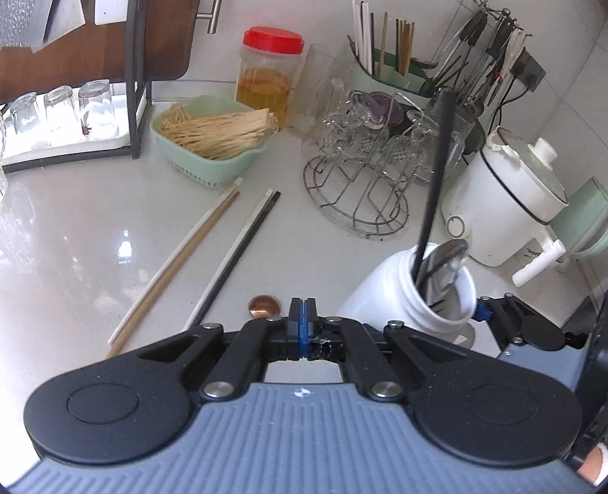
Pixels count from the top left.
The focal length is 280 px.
Prompt: From the camera's viewpoint, is the spot at <246, 46> closer in than the spot at <357, 179>?
Response: yes

Prompt: From the camera's viewpoint, is the spot at <360, 275> closer in than the spot at <372, 209>?
Response: yes

Prompt: From the camera's viewpoint, is the spot at <62, 238> closer in than the spot at <436, 320>?
Response: no

